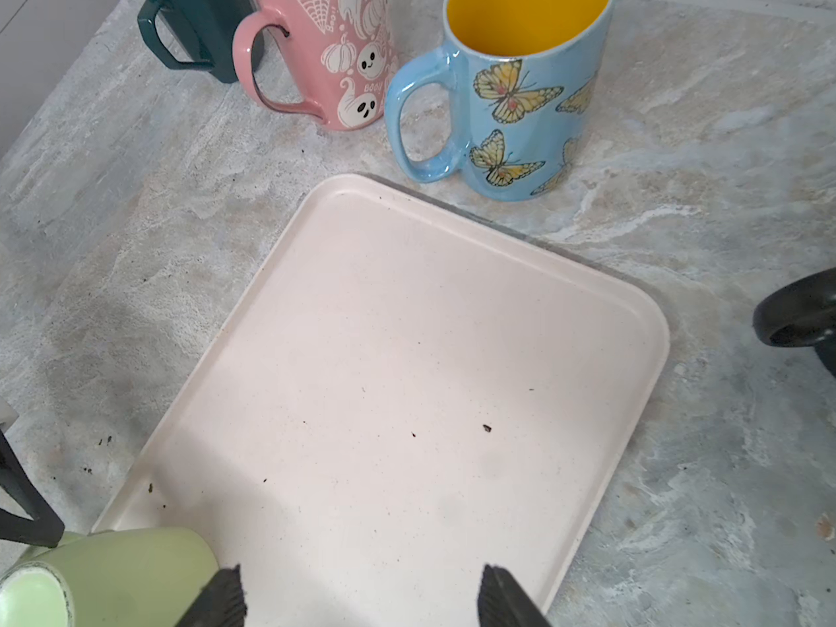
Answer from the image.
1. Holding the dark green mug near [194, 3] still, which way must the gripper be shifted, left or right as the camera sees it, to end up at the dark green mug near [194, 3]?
Left
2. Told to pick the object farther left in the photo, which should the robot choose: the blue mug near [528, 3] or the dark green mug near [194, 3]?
The dark green mug
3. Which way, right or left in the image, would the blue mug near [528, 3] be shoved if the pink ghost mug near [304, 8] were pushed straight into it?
Right
